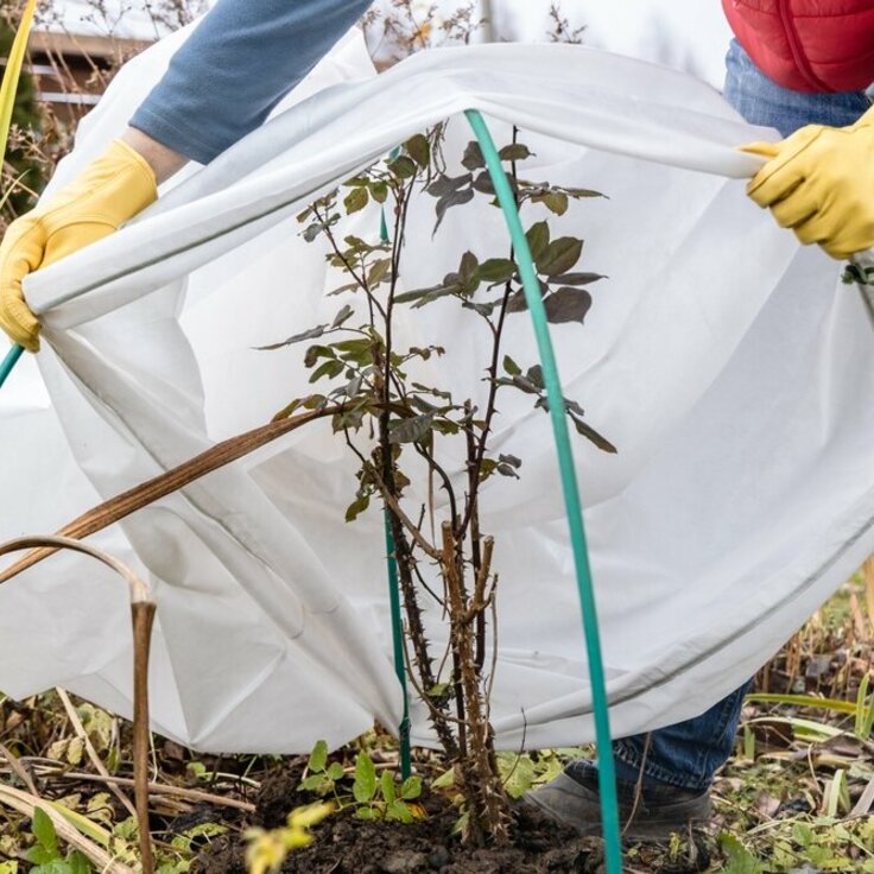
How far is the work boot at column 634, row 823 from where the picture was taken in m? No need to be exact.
2.5
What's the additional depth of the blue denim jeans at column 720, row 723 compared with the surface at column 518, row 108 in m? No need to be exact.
0.6
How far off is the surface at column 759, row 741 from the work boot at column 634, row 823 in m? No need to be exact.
0.6
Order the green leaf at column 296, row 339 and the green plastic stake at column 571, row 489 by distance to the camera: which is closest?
green plastic stake
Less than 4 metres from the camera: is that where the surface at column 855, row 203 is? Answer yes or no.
yes
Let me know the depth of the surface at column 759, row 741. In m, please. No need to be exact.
3.0
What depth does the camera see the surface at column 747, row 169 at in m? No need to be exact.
2.0
